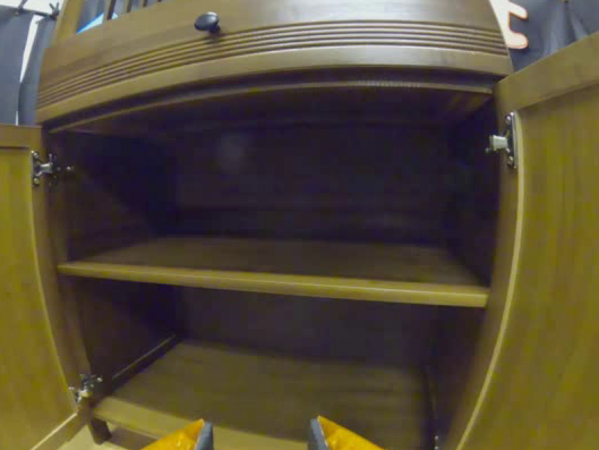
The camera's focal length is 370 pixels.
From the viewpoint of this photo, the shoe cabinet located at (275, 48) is 12 in away.
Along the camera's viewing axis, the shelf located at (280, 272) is 15 in out.
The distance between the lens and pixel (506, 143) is 11 in.
